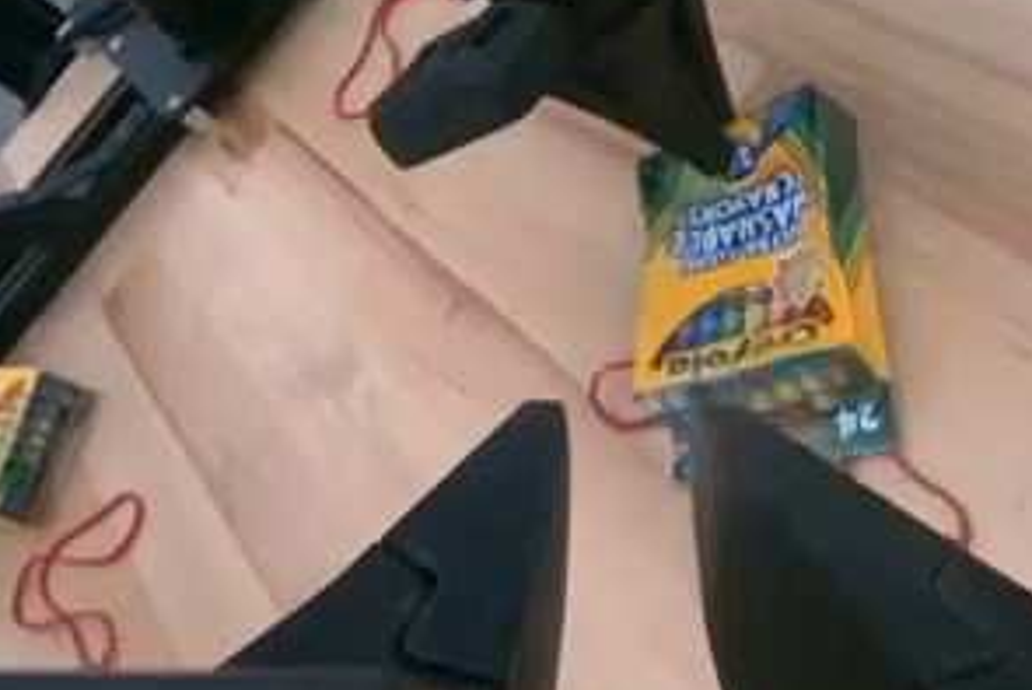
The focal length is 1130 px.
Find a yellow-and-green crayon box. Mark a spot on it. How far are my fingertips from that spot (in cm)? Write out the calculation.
Where the fingertips would meet: pixel (649, 444), depth: about 10.9 cm
Yellow-and-green crayon box: pixel (764, 345), depth: about 32.2 cm
Forward = object depth - fingertip depth = 32.2 - 10.9 = 21.3 cm
Right of the fingertips: about 5.3 cm
Down from the fingertips: about 0.8 cm
Straight-line distance = sqrt(forward^2 + right^2 + down^2) = sqrt(21.3^2 + 5.3^2 + 0.8^2) = 22.0 cm
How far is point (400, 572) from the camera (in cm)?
7.0
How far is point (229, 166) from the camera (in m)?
0.593
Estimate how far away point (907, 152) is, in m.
0.366
